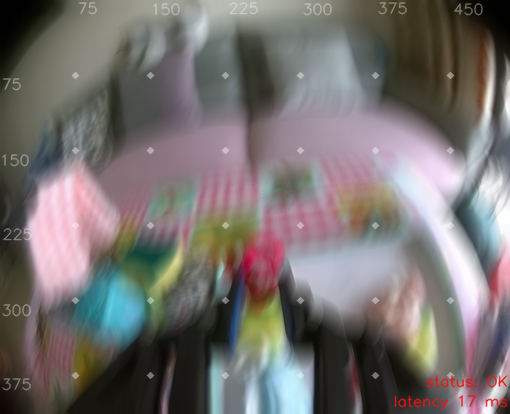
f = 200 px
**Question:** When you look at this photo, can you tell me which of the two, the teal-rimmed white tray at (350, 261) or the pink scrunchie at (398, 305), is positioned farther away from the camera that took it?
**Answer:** Farther: the teal-rimmed white tray

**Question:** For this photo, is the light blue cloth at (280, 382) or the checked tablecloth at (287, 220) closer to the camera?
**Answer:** The closer one is the light blue cloth.

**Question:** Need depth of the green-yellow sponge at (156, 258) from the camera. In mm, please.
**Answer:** 230 mm.

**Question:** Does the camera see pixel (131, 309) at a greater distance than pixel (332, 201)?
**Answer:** Nope.

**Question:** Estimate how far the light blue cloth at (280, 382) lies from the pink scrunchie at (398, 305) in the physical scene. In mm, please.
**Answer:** Close to 142 mm.

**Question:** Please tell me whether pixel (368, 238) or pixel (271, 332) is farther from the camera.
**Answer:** Pixel (368, 238) is farther.

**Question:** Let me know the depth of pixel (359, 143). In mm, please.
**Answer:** Roughly 445 mm from the viewpoint.

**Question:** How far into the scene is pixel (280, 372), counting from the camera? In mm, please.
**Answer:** 150 mm.

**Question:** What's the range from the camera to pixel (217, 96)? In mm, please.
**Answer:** Looks like 753 mm.

